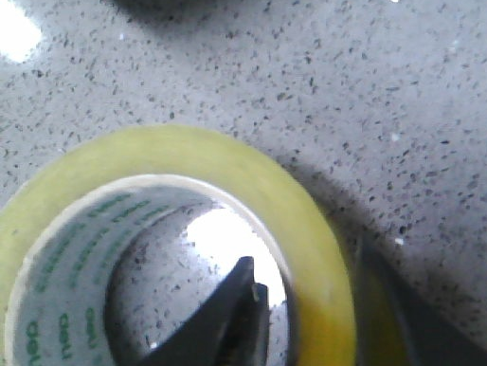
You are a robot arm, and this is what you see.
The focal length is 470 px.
Relative to the gripper, the tape located at (68, 225) is on the left.
The gripper's vertical error to the tape located at (68, 225), expressed in its own frame, is 0.7 centimetres up.
The remaining forward travel before the fingers are even with the tape located at (68, 225) is 2.0 centimetres.
